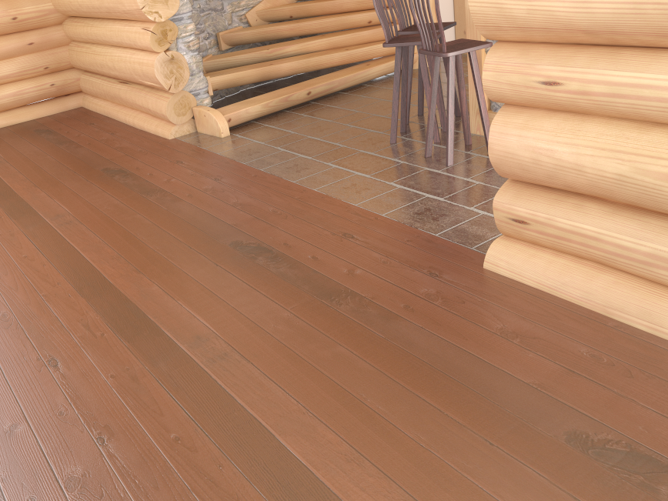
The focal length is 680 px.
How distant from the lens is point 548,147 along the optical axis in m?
3.25

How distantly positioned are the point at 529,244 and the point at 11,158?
19.8 feet

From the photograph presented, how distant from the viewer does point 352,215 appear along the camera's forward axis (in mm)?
4726

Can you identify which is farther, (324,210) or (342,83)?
(342,83)

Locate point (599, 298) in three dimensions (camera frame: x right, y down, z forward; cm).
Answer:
(125, 23, 325)

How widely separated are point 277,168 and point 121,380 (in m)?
3.00

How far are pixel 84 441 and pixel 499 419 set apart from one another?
174 centimetres

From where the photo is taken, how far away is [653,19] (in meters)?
2.64

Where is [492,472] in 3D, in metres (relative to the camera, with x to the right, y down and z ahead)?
(0.56, 0.79, 2.43)

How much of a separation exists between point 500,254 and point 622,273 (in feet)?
2.19

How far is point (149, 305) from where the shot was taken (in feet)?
12.8

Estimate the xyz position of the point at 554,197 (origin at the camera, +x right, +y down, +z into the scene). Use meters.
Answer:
(1.10, -0.26, 3.44)

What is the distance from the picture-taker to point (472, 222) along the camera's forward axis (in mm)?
4355

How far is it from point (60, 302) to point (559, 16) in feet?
10.3

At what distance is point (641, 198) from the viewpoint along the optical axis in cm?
296

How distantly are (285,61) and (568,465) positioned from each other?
6.49 m

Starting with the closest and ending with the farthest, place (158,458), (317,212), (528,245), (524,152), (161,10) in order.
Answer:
(158,458)
(524,152)
(528,245)
(317,212)
(161,10)

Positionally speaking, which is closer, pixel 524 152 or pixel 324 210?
pixel 524 152

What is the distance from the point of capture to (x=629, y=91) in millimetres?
2840

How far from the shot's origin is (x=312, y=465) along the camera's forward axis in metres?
2.57

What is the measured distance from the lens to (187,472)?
2.63 meters

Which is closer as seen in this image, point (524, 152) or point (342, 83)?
point (524, 152)

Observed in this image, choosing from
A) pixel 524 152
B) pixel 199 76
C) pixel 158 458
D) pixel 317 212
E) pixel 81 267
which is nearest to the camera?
pixel 158 458
